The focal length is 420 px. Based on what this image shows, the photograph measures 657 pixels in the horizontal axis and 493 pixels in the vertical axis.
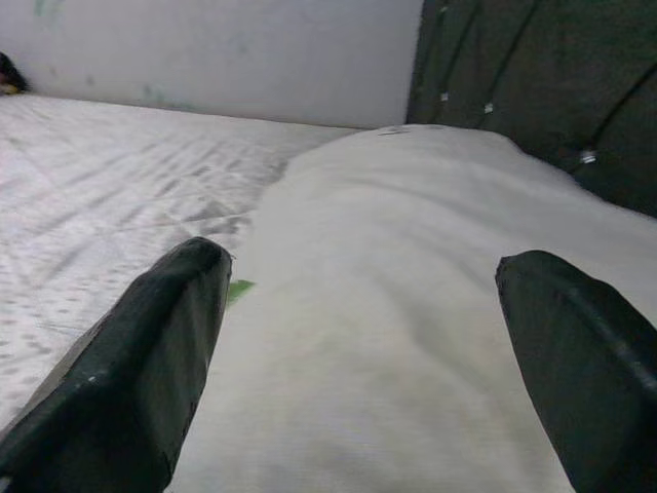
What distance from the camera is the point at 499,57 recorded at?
25.14 inches

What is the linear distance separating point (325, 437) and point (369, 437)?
16 mm

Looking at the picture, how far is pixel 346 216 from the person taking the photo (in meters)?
0.26

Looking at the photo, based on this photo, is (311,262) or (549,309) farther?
(311,262)

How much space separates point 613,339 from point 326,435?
0.360 ft

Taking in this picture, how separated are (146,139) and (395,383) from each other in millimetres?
1016

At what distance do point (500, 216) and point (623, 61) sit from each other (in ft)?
0.82

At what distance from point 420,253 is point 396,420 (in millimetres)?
91

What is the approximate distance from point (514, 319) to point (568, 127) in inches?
16.69

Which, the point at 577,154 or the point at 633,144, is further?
the point at 577,154

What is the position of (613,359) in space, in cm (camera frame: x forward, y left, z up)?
(6.4, -4.3, -1.8)

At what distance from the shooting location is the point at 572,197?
0.874 ft

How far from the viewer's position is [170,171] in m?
0.79

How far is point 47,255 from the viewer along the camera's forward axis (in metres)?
0.48

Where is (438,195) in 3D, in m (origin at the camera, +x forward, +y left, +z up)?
(0.270, -0.071, 0.030)

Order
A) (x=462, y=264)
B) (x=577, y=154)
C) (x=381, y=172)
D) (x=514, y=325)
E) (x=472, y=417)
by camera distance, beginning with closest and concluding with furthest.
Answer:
(x=514, y=325), (x=472, y=417), (x=462, y=264), (x=381, y=172), (x=577, y=154)

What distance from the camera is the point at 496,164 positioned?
0.32m

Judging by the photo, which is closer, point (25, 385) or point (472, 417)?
point (472, 417)

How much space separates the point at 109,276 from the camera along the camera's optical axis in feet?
1.48

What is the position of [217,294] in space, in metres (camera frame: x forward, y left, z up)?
(0.092, 0.025, -0.011)

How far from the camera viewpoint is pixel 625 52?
368 mm

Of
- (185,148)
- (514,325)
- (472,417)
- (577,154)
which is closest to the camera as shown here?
(514,325)

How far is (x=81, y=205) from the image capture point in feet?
2.00
